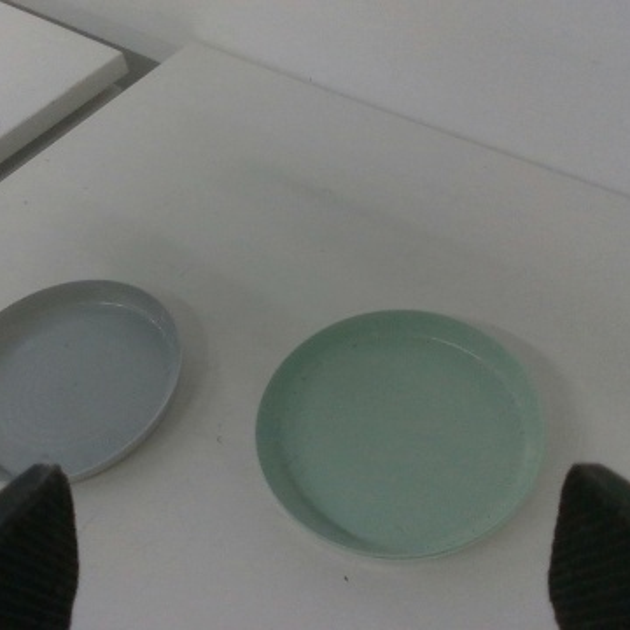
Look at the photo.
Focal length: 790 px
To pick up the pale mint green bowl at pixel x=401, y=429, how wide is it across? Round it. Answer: ~18 cm
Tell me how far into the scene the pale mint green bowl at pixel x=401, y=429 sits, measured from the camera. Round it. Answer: ~53 cm
